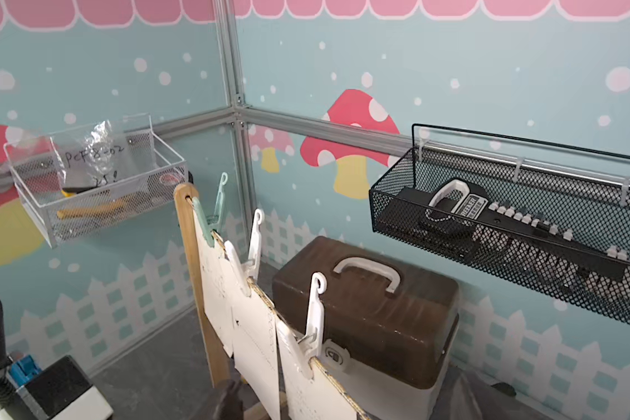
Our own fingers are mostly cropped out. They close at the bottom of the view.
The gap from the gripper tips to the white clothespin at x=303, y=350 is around 18.8 centimetres.
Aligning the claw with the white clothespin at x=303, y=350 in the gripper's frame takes 3.0 centimetres to the left and 12.8 centimetres down.
